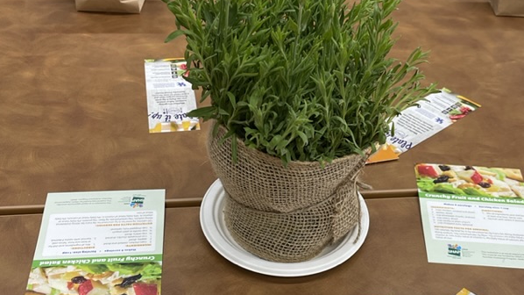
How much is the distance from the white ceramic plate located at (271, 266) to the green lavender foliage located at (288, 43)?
201 millimeters

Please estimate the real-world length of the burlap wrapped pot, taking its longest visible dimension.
128 millimeters

